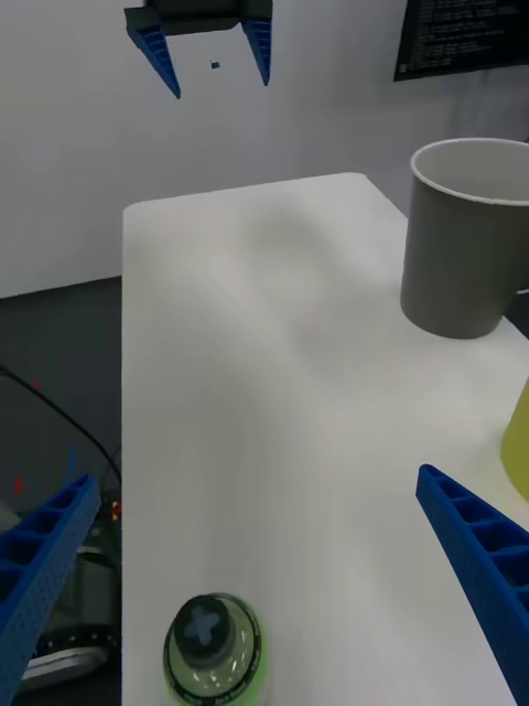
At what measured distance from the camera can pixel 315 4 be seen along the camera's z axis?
1526 millimetres

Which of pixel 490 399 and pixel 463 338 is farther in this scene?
pixel 463 338

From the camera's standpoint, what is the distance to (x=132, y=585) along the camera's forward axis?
42.3 cm

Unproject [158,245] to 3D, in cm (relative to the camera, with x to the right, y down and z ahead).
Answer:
(-20.9, -22.7, 88.4)

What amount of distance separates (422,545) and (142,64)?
172.2 centimetres

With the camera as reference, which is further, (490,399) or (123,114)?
(123,114)

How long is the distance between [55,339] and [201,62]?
47.22 inches

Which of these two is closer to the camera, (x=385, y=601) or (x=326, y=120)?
(x=385, y=601)

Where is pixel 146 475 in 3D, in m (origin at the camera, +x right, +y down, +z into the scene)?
(-0.135, 0.141, 0.509)

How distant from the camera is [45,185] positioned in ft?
5.531

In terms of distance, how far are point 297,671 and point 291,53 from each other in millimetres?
1877

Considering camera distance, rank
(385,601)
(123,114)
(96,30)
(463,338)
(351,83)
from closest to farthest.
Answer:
1. (385,601)
2. (463,338)
3. (96,30)
4. (123,114)
5. (351,83)

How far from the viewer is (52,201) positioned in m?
1.730

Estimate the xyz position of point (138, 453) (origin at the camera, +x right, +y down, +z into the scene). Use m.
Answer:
(-0.150, 0.120, 0.532)

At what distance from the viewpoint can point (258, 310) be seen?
72.5cm

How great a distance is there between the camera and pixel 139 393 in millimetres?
602

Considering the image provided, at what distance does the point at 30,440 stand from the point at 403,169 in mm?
1976

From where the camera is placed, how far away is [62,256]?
1895mm

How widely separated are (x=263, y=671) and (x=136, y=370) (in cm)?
45.2

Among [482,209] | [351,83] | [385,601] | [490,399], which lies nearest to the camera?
[385,601]

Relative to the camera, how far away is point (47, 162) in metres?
1.630

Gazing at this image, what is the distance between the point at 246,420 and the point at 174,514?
0.148m

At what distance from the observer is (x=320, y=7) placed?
5.023 feet
